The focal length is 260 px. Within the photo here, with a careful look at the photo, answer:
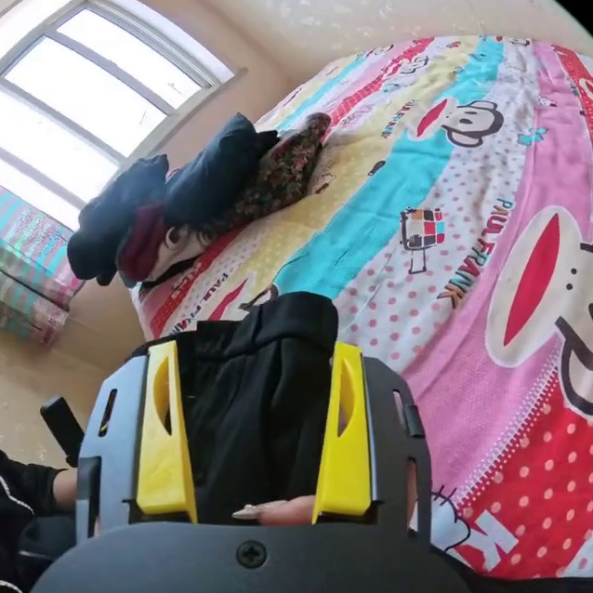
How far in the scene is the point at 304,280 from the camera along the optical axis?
36.5cm

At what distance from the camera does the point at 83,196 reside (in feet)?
4.28

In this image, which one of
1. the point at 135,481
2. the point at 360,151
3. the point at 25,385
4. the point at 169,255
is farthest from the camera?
the point at 25,385

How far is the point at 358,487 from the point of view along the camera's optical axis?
5.6 centimetres

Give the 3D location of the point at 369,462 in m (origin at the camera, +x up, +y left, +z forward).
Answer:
(-0.046, -0.023, 0.063)

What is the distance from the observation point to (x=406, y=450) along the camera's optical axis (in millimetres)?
68

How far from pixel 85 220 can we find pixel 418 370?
2.343 feet

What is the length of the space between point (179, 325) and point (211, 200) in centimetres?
28.3

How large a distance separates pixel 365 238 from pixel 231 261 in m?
0.28

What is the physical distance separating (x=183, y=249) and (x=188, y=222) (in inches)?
3.46

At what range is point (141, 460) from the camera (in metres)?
0.05

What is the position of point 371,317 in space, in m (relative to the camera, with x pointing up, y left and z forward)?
(-0.021, -0.084, 0.288)

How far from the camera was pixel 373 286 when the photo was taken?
0.31m

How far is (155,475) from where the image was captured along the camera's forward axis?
0.164 ft

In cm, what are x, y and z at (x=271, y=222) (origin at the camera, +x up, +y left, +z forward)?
(15.1, 4.7, 52.5)

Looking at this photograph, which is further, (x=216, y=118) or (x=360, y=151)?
(x=216, y=118)

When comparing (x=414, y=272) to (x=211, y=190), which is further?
(x=211, y=190)

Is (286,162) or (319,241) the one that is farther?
(286,162)

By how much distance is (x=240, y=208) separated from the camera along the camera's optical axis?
22.31 inches

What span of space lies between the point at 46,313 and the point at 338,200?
1.44 m

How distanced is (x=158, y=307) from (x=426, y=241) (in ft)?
2.07

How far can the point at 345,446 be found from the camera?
0.220ft

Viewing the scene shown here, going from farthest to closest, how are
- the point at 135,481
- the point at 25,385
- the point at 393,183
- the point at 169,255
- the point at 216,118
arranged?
the point at 216,118, the point at 25,385, the point at 169,255, the point at 393,183, the point at 135,481
